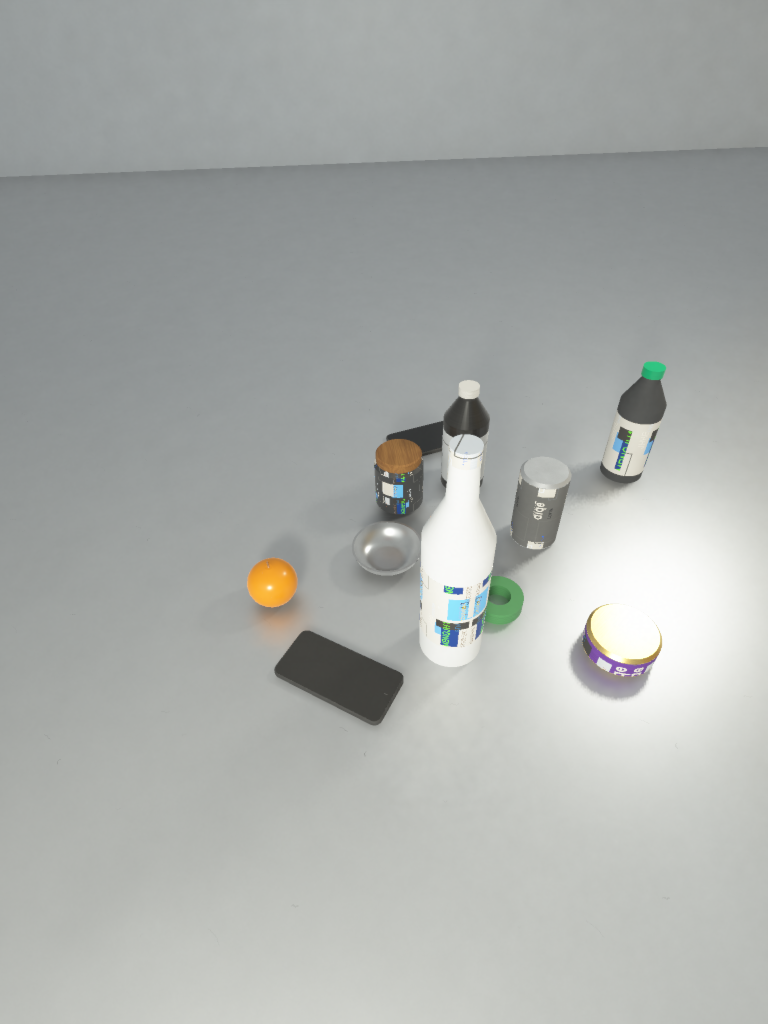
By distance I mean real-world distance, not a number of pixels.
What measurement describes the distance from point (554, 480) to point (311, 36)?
7.948 feet

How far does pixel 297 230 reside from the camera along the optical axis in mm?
1870

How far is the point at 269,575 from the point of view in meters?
0.711

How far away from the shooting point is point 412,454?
32.20 inches

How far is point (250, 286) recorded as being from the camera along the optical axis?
153.8cm

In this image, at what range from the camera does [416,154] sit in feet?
8.225

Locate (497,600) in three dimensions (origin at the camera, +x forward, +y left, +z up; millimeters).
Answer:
(744, -149, -117)

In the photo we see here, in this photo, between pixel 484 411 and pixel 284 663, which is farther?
pixel 484 411

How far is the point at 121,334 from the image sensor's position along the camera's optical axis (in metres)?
1.350

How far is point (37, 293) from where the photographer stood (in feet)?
5.086

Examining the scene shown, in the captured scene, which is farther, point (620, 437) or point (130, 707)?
point (620, 437)

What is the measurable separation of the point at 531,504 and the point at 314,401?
53.1 centimetres

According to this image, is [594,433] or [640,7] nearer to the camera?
[594,433]

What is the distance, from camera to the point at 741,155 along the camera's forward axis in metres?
2.404

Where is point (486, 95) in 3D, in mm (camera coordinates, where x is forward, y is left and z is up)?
(2363, -429, 1743)

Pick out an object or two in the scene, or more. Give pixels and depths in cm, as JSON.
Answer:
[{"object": "can", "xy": [621, 640], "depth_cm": 65.3}, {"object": "jar", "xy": [399, 476], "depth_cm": 81.1}]

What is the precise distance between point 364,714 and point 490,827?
0.168m

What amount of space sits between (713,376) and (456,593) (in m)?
0.878
